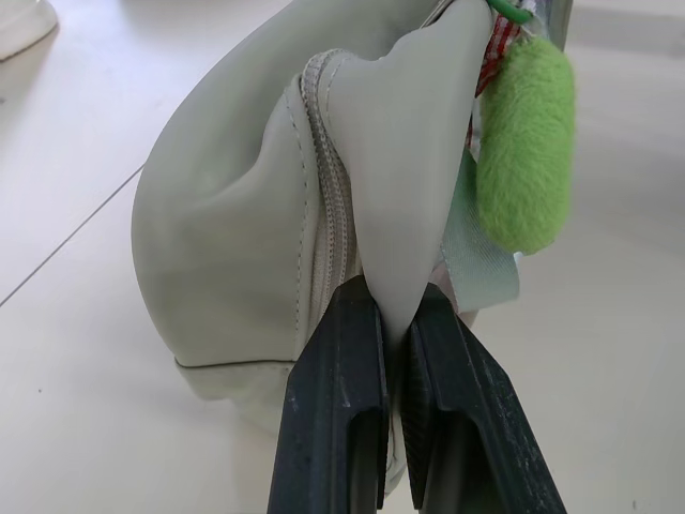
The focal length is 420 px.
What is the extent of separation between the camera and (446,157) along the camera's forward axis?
0.08 metres

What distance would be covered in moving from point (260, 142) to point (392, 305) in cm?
5.9

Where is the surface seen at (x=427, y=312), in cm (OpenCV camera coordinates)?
(1.5, 0.9, 7.4)

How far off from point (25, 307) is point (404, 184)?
0.821 feet

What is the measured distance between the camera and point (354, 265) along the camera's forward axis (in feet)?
0.32

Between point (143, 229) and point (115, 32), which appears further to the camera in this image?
point (115, 32)

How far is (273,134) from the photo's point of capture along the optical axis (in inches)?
3.71

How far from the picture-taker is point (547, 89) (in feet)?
0.33

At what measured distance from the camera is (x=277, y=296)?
112 millimetres

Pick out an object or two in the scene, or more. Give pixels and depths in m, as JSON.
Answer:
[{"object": "keychain", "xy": [527, 151], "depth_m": 0.099}]

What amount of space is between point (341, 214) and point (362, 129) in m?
0.02

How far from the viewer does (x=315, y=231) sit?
0.10 m

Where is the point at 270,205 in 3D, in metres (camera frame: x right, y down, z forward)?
(-0.016, -0.013, 0.097)

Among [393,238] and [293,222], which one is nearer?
[393,238]

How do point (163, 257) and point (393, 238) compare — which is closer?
point (393, 238)

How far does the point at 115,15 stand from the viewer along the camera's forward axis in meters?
0.42

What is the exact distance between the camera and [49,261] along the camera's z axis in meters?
0.25

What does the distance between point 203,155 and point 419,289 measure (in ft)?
0.22
